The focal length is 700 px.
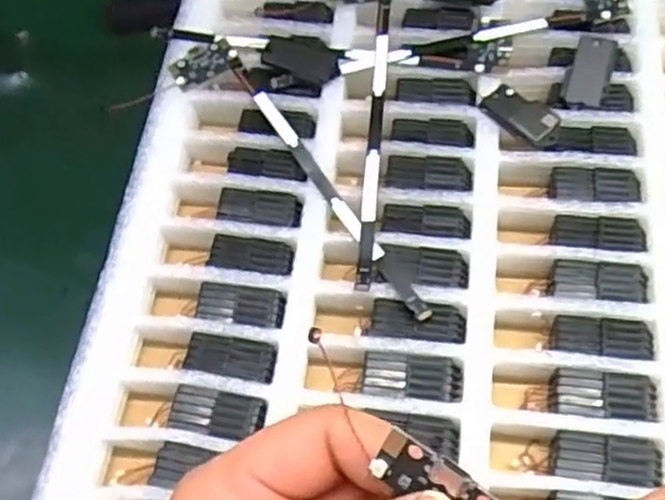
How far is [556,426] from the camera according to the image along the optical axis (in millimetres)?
279

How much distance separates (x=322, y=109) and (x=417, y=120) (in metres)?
0.048

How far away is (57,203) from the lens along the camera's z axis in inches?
18.51

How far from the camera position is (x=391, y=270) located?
0.312 m

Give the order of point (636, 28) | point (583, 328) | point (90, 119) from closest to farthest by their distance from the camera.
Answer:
point (583, 328), point (636, 28), point (90, 119)

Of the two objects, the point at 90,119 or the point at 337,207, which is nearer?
the point at 337,207

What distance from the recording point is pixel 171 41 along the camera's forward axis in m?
0.382

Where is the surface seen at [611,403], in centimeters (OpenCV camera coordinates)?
(11.1, 6.1, 28.0)

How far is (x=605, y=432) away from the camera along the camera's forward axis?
274 mm

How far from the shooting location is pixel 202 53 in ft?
1.235

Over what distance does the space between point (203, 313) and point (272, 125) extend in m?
0.101

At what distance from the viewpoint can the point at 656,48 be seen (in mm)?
353

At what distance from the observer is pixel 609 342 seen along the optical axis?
29.3cm

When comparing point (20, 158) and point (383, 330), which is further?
point (20, 158)

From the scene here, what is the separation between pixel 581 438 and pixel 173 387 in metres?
0.169

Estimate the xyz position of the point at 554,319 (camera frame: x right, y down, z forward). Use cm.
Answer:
(9.6, 3.0, 30.6)

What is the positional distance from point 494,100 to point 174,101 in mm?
163

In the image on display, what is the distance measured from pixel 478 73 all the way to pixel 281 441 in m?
0.232

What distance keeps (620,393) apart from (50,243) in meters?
0.355

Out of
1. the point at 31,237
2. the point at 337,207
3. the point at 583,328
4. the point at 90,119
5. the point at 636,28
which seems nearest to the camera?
the point at 583,328

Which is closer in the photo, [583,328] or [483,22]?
[583,328]

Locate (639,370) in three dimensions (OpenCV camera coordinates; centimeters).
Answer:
(12.5, 4.9, 28.6)

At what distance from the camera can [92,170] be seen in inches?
19.21
